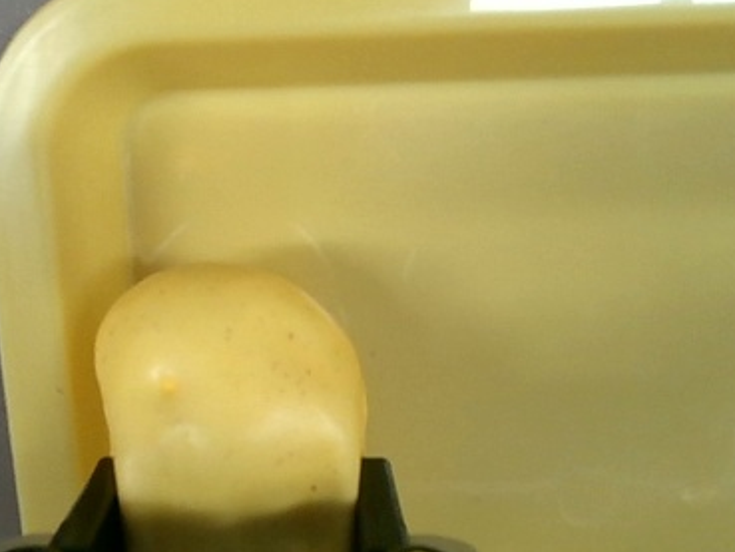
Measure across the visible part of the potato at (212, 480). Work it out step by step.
Real size: about 4.4 cm
Edge pixels: (118, 488), (362, 468)
Apparent size = sqrt((362 - 118)^2 + (488 - 468)^2) = 245 px
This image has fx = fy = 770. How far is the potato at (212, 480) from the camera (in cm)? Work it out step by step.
Depth = focal length * real size / apparent size = 770 * 4.4 / 245 = 13.8 cm
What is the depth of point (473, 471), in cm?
20.4
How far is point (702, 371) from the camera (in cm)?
19.8
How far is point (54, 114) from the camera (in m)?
0.175
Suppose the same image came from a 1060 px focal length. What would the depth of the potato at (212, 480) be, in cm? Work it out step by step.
Depth = focal length * real size / apparent size = 1060 * 4.4 / 245 = 19.0 cm
